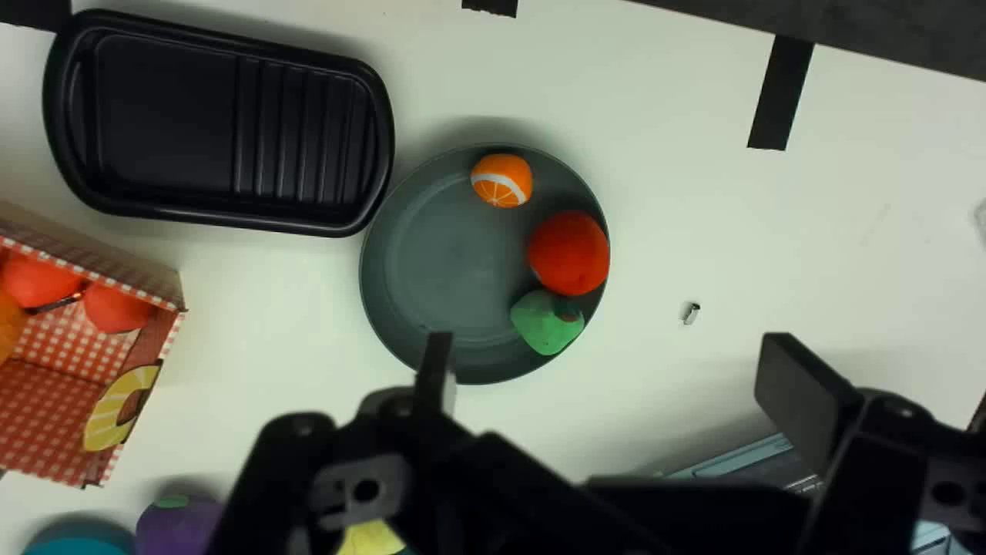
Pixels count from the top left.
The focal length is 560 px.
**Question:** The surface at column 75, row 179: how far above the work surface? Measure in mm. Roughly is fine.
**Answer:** 24

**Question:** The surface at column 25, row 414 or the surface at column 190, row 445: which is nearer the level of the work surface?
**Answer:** surface at column 190, row 445

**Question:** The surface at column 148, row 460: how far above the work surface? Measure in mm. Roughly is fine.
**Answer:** 0

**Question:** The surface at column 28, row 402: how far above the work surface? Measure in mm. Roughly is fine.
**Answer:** 46

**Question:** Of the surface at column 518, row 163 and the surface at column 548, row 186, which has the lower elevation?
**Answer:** surface at column 548, row 186

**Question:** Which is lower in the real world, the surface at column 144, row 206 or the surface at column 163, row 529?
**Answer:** surface at column 144, row 206

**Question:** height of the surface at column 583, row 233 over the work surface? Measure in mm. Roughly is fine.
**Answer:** 64

